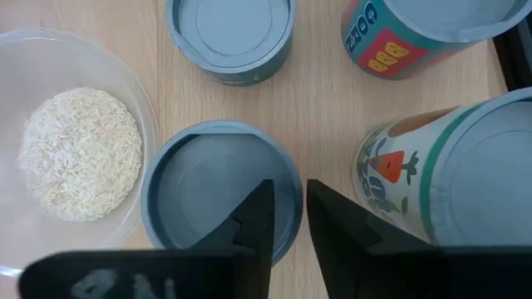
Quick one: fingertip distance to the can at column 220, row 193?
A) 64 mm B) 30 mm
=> B) 30 mm
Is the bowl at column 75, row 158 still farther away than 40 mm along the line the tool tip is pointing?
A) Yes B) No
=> A) Yes
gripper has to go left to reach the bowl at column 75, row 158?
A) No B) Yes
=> B) Yes
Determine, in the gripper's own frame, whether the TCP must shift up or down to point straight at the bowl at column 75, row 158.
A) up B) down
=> B) down
